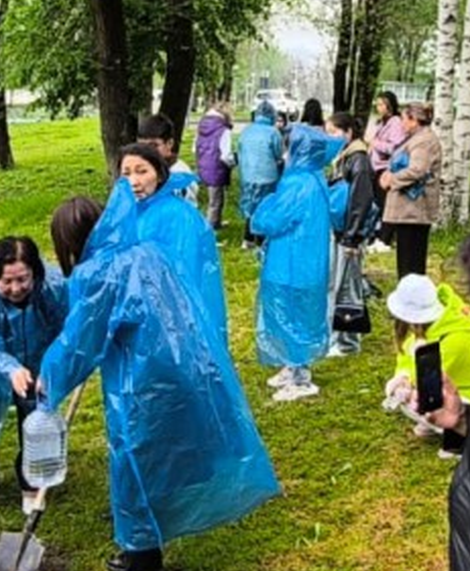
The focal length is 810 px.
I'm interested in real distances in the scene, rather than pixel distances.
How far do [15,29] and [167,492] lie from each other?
9498 mm

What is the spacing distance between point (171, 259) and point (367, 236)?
10.1ft

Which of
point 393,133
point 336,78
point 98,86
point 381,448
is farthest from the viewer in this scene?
point 336,78

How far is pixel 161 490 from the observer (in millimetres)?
3559

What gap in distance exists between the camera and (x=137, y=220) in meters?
3.91

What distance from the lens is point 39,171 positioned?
15647 millimetres

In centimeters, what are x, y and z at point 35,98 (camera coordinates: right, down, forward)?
(-334, -316, 1353)

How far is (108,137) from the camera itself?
11.0 m

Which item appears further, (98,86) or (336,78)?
(336,78)

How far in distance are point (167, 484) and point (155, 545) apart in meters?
0.30

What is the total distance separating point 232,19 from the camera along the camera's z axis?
13366 mm

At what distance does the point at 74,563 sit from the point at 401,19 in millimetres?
14645

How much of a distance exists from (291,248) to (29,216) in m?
7.24

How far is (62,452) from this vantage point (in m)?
4.02

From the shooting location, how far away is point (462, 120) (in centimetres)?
959

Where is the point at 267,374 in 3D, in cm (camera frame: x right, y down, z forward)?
(26, 67, 645)

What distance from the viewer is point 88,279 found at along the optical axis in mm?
3373

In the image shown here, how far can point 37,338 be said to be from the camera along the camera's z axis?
441 centimetres

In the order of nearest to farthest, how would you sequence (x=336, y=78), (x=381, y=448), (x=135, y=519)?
(x=135, y=519) < (x=381, y=448) < (x=336, y=78)

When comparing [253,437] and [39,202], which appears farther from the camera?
[39,202]

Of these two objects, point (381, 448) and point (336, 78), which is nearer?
point (381, 448)

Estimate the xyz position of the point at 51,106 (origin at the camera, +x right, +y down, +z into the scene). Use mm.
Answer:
(-2938, -2900, 12971)

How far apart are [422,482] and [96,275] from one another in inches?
94.0
